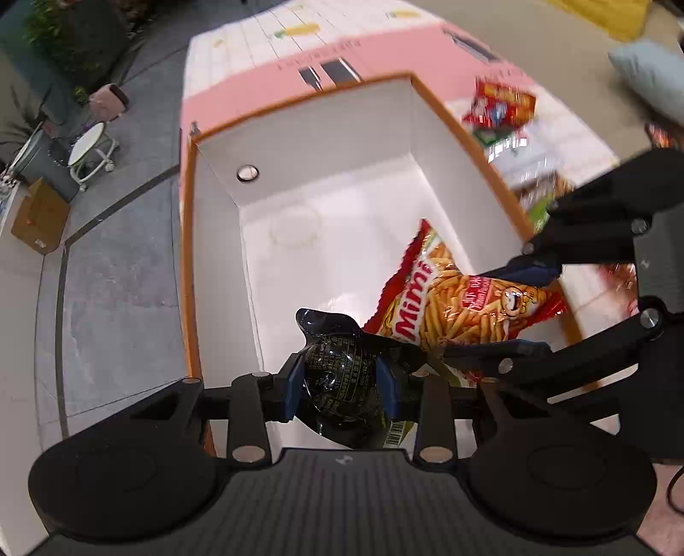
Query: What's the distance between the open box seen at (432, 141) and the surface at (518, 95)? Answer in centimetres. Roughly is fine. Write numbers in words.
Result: twenty centimetres
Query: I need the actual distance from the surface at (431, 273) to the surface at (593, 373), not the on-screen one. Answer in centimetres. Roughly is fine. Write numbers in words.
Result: nine centimetres
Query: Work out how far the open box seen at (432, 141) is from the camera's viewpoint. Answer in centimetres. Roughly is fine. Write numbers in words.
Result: twenty-six centimetres
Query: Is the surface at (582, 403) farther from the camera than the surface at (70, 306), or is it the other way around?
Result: the surface at (70, 306)
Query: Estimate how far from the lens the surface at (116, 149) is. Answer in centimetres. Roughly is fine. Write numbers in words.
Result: one hundred nineteen centimetres
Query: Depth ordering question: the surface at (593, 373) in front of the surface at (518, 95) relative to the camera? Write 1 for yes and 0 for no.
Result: 1
